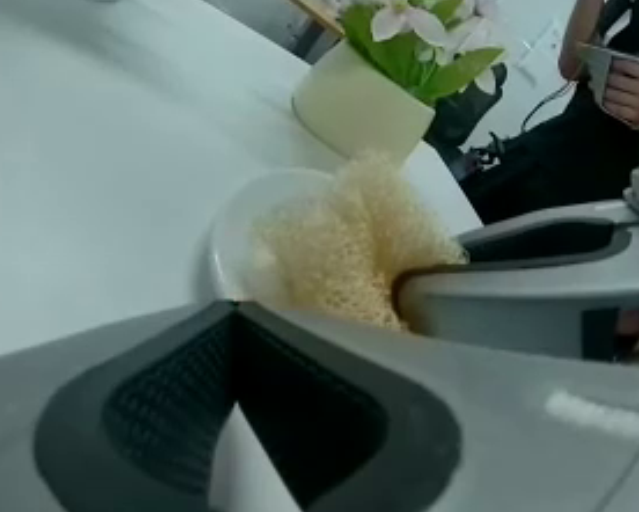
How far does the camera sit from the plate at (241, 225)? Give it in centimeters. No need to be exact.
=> 16 cm
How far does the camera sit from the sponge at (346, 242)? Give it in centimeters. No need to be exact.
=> 13 cm
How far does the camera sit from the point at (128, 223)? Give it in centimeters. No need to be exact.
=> 12 cm
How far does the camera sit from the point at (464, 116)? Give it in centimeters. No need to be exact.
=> 232 cm
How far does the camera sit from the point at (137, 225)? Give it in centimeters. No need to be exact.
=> 13 cm
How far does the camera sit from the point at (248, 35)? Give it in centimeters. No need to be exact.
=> 35 cm
